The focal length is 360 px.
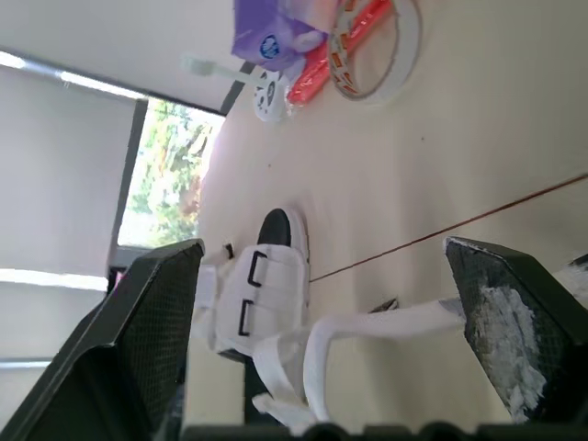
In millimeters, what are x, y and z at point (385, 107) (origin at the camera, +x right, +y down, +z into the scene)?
(61, -79, 243)

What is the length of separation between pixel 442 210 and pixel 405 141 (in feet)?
0.182

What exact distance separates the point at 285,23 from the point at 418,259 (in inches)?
8.99

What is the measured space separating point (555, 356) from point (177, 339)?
0.242ft

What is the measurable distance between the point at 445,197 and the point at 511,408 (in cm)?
13.1

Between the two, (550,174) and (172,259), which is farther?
(550,174)

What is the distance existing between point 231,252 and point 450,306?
0.444m

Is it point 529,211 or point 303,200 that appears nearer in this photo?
point 529,211

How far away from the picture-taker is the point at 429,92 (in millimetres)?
207

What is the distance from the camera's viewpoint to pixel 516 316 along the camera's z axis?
0.070 meters

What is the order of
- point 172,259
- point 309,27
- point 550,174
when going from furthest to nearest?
1. point 309,27
2. point 550,174
3. point 172,259

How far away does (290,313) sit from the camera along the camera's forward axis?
31.8 cm

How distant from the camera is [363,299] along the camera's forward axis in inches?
9.47

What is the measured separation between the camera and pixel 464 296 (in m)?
0.093

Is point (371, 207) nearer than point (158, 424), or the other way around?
point (158, 424)

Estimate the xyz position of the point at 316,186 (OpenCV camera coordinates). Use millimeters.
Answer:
(19, -34, 323)

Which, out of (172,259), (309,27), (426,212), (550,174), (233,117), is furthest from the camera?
(233,117)

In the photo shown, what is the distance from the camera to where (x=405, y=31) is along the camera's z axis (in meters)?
0.231

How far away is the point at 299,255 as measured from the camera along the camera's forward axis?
0.332 metres

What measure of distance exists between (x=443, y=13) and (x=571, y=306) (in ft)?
0.659

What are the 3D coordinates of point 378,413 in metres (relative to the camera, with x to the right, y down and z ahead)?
(0.049, 0.112, 0.211)

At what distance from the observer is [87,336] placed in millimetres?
59

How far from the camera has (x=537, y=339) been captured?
0.211ft
